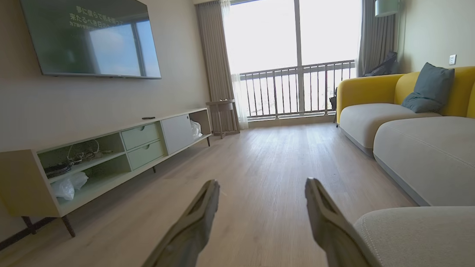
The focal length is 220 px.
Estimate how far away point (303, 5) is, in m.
3.230
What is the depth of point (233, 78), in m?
3.427
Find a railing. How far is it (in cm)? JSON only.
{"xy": [279, 89], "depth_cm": 359.0}
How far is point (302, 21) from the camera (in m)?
3.283
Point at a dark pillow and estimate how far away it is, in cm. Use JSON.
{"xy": [425, 100], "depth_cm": 146.4}
